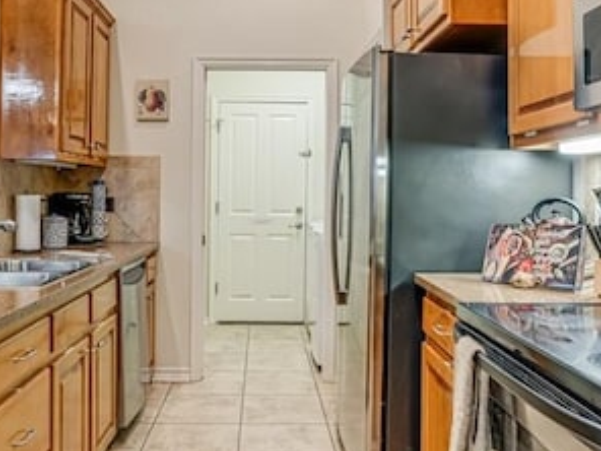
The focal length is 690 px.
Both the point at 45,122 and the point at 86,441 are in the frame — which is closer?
the point at 86,441

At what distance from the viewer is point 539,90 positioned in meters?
2.20

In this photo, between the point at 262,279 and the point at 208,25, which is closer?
the point at 208,25

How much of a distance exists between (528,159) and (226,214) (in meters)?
3.95

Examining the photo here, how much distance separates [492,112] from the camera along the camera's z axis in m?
2.57

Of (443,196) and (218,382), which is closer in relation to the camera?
(443,196)

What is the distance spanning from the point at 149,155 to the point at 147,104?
0.32m

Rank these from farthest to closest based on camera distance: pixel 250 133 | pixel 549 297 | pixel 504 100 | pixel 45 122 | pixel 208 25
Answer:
pixel 250 133 > pixel 208 25 > pixel 45 122 > pixel 504 100 > pixel 549 297

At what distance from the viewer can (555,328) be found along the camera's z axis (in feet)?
5.27

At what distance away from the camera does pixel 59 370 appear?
2308 millimetres

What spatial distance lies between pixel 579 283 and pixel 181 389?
2.70 meters

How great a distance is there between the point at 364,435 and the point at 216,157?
387 centimetres

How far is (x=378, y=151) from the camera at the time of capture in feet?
8.43

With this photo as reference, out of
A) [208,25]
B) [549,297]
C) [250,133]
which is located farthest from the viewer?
[250,133]

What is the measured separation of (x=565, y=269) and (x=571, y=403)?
112 centimetres

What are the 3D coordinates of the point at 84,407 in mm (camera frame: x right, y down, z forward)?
(-832, 694, 2654)

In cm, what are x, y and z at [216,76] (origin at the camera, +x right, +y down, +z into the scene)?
(-76, -134, 612)

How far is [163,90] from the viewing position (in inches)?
169

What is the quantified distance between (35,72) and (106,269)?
104cm

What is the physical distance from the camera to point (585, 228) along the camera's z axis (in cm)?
222

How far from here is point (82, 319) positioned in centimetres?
259

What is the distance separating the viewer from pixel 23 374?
6.41 feet

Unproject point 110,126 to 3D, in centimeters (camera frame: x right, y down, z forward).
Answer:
(-120, -62, 428)
